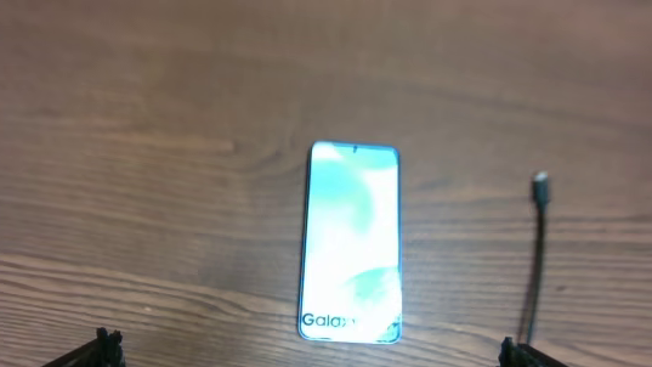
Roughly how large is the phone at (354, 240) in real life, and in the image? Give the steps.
Actual size ≈ 15.8 cm
Edges: (349, 340), (359, 144)
Apparent size = √((359 − 349)² + (340 − 144)²) = 196 px
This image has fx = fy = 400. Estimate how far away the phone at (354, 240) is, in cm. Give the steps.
Distance from the camera = focal length × actual size ÷ apparent size = 400 × 15.8 ÷ 196 = 32.2 cm
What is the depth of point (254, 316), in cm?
29.3
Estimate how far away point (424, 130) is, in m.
0.35
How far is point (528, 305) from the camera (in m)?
0.31
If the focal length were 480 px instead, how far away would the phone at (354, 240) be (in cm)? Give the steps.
Distance from the camera = focal length × actual size ÷ apparent size = 480 × 15.8 ÷ 196 = 38.7 cm
